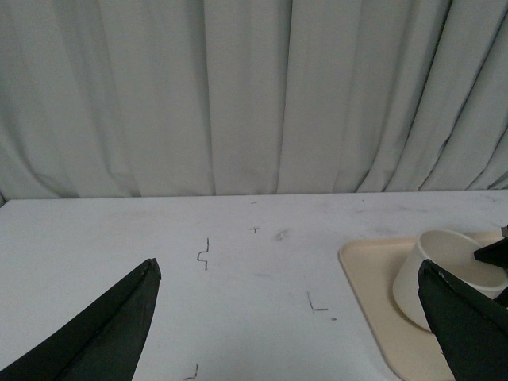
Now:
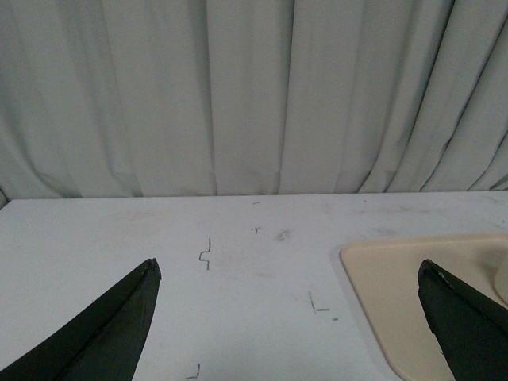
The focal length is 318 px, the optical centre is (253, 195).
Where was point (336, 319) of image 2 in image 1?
[334, 319]
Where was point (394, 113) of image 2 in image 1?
[393, 112]
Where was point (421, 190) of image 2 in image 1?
[419, 189]
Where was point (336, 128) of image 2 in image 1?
[334, 127]
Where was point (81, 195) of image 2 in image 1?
[79, 195]
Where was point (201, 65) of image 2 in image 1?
[198, 64]
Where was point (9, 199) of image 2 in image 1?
[6, 200]
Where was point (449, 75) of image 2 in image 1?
[447, 74]
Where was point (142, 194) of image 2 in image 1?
[140, 194]
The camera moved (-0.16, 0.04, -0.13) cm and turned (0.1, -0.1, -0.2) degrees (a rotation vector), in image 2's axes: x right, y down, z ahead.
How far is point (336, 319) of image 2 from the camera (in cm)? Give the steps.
In image 1: (334, 319)
Lens distortion: small
Corrected for the turn = (334, 319) rotated by (-0.1, 0.1, 0.2) degrees = (334, 320)
Disparity in x = 334 - 336 = -2 px, too small to triangulate
Estimated depth: about 38.2 cm
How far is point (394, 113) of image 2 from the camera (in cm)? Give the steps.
In image 1: (393, 112)
Lens distortion: small
Corrected for the turn = (393, 112) rotated by (-0.1, 0.1, 0.2) degrees = (394, 113)
Disparity in x = 394 - 394 = 0 px, too small to triangulate
Estimated depth: about 52.4 cm
